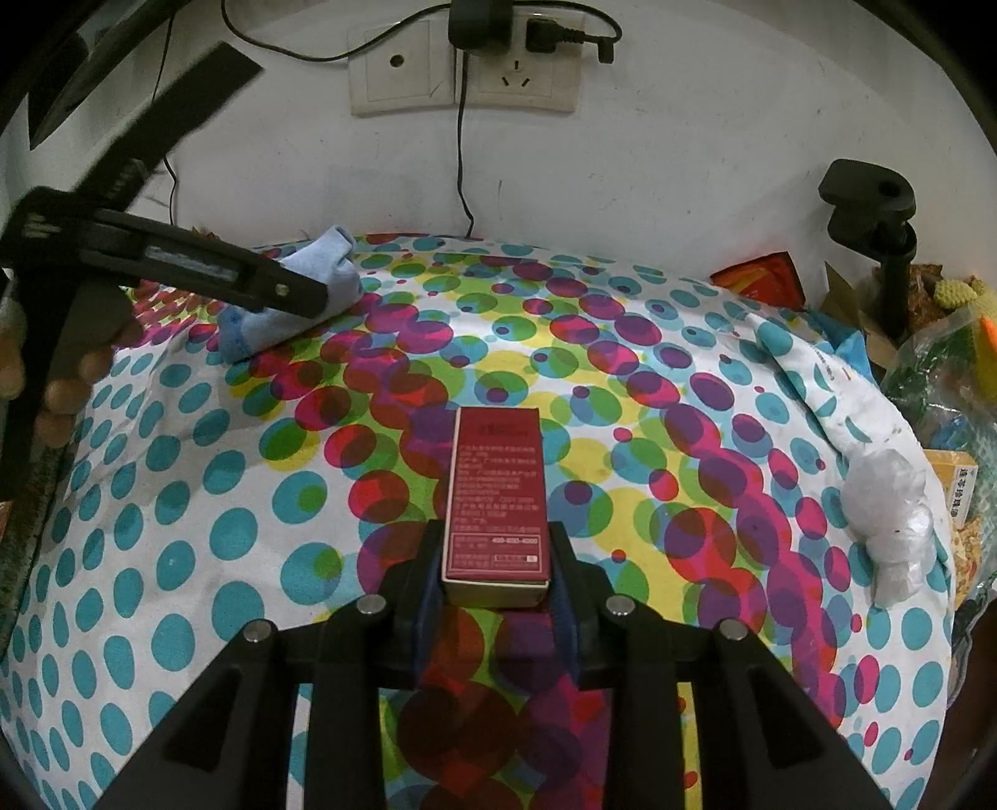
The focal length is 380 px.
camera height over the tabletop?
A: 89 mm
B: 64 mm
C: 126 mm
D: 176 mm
C
